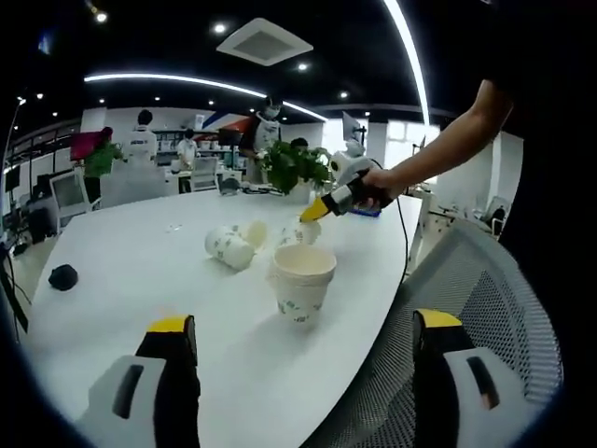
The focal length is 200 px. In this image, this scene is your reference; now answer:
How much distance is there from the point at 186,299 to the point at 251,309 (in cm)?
10.8

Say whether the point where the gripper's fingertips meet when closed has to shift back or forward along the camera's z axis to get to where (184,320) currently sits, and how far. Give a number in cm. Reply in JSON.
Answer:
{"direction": "back", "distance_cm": 4.2}

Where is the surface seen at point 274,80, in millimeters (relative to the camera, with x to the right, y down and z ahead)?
(-639, -3238, 3588)

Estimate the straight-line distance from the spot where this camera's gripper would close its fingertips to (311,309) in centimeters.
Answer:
10.4

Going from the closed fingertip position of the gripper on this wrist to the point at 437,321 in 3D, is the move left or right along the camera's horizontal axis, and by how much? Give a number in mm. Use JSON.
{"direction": "right", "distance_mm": 74}

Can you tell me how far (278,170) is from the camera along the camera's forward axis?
34.48 inches

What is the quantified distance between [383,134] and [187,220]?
18.777 ft

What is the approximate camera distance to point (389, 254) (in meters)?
0.477

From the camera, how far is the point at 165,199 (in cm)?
90.2

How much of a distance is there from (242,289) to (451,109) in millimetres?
5503

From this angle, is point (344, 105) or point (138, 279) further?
point (344, 105)

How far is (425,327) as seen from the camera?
0.247 feet

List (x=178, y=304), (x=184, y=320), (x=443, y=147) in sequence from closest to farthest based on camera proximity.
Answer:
1. (x=184, y=320)
2. (x=178, y=304)
3. (x=443, y=147)

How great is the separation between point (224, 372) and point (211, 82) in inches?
172.14

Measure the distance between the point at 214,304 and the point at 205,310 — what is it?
1.8cm

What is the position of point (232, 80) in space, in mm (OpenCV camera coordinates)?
(-1563, -3184, 3343)

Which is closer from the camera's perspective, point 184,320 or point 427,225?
point 184,320

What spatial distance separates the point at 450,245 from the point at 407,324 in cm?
15.5

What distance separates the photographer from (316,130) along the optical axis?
19.434 ft

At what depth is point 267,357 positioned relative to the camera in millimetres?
186

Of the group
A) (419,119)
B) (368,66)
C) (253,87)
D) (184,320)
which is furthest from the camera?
(419,119)

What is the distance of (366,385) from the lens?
0.507 ft

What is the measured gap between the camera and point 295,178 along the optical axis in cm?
89.1

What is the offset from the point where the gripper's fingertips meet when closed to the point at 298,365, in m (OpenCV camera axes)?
(-0.002, 0.107, 0.055)

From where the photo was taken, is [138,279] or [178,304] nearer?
[178,304]

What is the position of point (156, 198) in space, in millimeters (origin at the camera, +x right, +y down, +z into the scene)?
(-858, -149, 916)

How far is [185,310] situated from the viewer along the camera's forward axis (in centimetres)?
23.1
